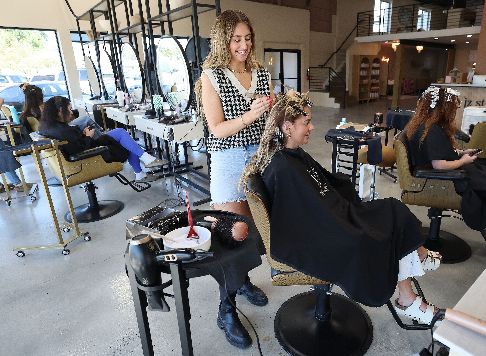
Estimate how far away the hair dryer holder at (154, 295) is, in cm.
96.9
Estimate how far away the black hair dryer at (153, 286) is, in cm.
90.2
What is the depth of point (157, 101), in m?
3.32
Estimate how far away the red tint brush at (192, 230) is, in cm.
102.4
